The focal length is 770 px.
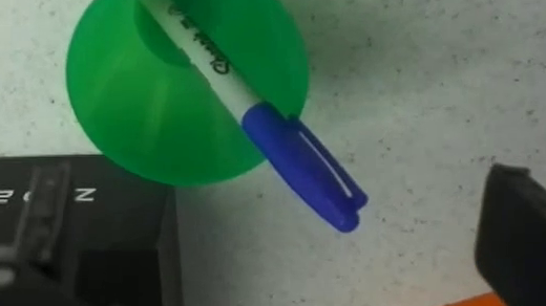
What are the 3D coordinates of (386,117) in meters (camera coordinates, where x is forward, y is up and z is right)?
(0.347, 0.016, 0.048)

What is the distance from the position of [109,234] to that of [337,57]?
12.2cm

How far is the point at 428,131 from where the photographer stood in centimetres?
35.1

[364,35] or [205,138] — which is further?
[364,35]

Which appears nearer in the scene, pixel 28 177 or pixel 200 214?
pixel 28 177

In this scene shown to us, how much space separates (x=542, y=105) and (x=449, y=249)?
0.078 meters

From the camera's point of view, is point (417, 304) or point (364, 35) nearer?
point (364, 35)

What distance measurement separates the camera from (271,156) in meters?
0.241

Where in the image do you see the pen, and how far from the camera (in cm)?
(247,107), 25.0 cm

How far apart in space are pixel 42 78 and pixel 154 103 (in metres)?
0.065

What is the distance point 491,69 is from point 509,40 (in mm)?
14

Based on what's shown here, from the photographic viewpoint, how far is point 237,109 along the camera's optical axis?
252 millimetres

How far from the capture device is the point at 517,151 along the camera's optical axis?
0.357 m

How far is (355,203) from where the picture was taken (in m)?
0.231

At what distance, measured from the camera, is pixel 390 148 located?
0.354m

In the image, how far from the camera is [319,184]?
0.756 ft

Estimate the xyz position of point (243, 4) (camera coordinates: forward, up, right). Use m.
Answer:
(0.286, 0.055, -0.011)

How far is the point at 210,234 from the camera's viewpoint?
0.369 metres
